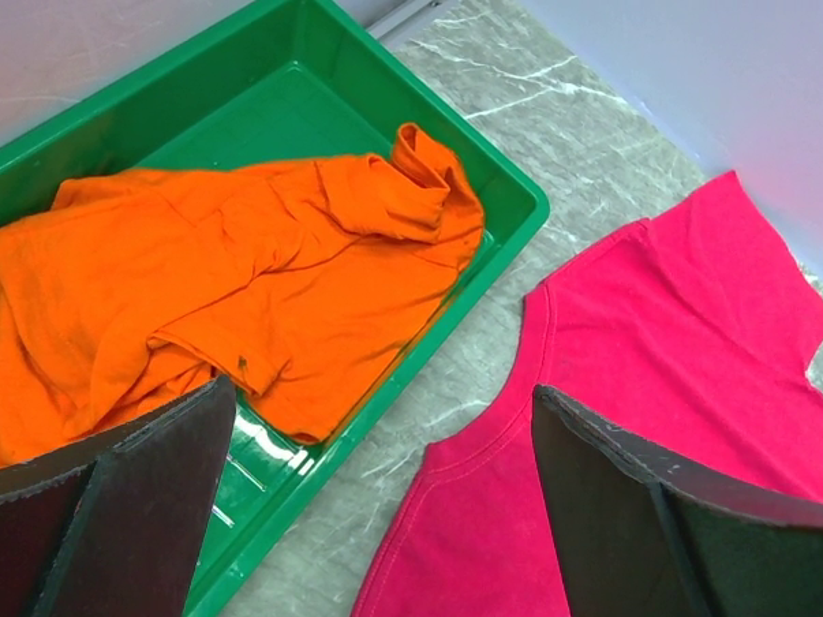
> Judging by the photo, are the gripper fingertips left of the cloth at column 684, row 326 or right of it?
left
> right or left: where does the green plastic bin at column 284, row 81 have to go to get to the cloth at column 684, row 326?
right
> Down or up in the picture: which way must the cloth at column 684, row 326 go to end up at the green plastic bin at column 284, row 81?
up
